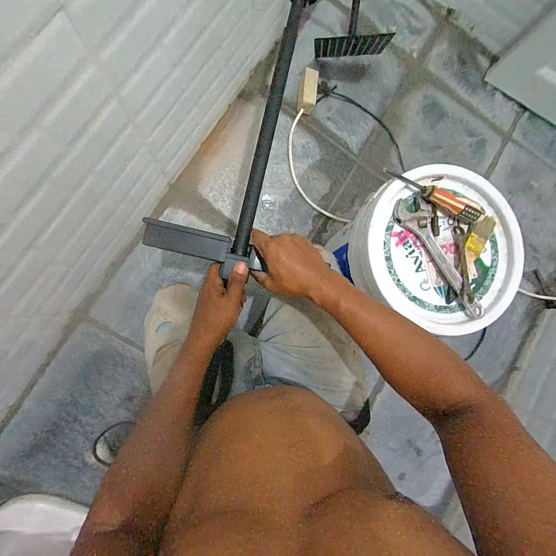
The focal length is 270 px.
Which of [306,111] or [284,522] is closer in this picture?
[284,522]

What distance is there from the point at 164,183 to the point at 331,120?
523 mm

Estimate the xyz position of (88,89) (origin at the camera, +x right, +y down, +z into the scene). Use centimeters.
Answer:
(-25.4, -25.4, 36.2)

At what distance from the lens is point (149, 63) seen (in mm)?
434

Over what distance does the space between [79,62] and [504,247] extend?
708mm

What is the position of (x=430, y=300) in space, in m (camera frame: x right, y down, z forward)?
(0.271, 0.039, 0.478)

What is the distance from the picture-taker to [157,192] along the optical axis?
0.68m

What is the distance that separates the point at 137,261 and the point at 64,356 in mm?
285

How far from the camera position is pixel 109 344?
673 millimetres

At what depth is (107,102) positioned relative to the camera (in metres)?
0.40

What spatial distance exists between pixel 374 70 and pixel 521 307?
87.6cm

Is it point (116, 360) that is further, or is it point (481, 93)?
point (481, 93)

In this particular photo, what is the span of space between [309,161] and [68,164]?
0.59m

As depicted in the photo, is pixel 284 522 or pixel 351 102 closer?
pixel 284 522

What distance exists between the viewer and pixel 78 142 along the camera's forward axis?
1.282 feet

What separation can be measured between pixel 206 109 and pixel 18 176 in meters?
0.46

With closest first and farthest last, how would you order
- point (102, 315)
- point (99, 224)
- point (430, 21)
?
point (99, 224) → point (102, 315) → point (430, 21)

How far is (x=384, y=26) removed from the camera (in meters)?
0.86

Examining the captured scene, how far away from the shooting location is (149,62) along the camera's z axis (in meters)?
0.43

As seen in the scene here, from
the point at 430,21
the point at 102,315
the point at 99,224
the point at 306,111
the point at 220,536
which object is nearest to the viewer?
the point at 220,536

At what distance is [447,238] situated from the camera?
49.1 cm

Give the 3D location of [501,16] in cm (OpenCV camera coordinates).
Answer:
(66.4, -77.5, 79.8)

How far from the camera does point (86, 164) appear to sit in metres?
0.43
